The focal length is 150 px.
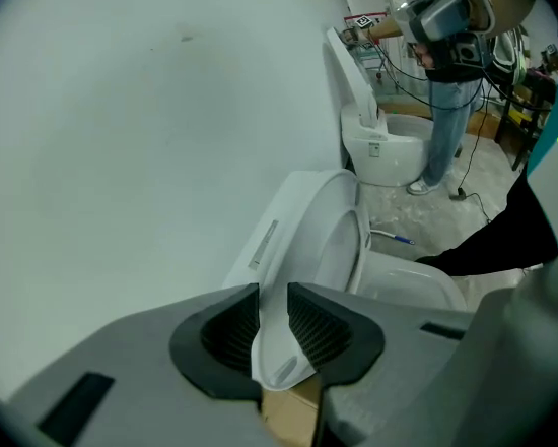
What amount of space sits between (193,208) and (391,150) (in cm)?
99.8

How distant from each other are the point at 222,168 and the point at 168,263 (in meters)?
0.22

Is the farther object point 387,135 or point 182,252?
point 387,135

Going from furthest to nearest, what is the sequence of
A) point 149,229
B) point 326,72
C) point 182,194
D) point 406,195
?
point 406,195 → point 326,72 → point 182,194 → point 149,229

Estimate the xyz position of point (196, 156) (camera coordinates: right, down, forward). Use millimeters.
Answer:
(-154, -122, 246)

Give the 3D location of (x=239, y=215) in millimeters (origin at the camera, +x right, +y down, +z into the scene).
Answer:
(-98, -19, 376)

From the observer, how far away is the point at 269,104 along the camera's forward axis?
34.8cm

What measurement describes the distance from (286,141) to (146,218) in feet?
1.41

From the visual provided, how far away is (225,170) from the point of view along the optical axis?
12.03 inches

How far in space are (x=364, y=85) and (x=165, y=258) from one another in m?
0.96

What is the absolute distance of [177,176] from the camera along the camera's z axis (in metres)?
0.23

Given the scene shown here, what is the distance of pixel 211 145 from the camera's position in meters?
0.26

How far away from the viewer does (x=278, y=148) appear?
1.399 feet

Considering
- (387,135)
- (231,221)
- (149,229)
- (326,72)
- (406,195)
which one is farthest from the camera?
(406,195)

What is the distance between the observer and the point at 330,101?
0.64 m

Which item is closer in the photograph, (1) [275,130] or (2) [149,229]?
(2) [149,229]

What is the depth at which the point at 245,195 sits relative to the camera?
37.1 centimetres

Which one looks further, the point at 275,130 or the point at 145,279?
the point at 275,130

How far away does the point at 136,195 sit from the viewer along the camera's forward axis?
0.18m

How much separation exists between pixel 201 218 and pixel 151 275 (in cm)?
14.6

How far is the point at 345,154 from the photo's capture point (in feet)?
3.43

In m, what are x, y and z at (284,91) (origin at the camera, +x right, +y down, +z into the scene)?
(0.021, -0.406, 0.378)

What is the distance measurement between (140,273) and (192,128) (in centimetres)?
27.6
